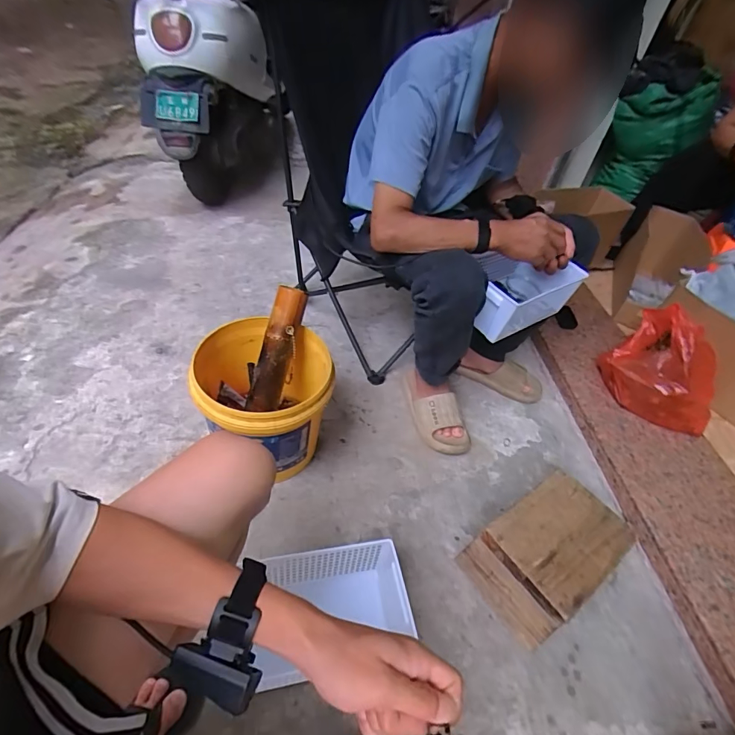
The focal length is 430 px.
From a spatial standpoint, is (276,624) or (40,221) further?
(40,221)

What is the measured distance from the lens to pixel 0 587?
0.294 m

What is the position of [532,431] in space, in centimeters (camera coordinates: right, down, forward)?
(41.2, 16.1, 107.0)

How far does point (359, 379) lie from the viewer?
3.651ft

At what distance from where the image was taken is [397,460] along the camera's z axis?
96.6cm

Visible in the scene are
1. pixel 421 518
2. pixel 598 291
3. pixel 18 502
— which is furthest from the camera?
pixel 598 291

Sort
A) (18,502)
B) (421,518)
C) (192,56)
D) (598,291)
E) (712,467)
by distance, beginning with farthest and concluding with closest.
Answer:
(598,291), (192,56), (712,467), (421,518), (18,502)

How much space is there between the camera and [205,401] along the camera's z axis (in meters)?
0.716

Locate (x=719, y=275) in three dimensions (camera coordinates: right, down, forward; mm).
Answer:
(934, -244, 1137)

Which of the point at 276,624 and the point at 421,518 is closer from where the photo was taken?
the point at 276,624

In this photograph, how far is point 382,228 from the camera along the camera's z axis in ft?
2.609

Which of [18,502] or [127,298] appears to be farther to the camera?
[127,298]

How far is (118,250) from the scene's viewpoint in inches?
51.41

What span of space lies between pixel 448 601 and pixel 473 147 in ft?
3.054

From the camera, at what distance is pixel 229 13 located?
1076mm

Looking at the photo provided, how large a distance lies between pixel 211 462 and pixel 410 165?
68.5 cm

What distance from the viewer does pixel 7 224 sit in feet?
4.611

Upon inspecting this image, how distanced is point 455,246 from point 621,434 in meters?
0.607

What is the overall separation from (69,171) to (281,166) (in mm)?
838

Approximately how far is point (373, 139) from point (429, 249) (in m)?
0.312

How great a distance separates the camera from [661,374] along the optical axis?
39.10 inches

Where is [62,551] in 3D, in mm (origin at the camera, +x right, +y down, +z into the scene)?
(-235, 142, 330)

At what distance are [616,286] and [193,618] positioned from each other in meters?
1.659
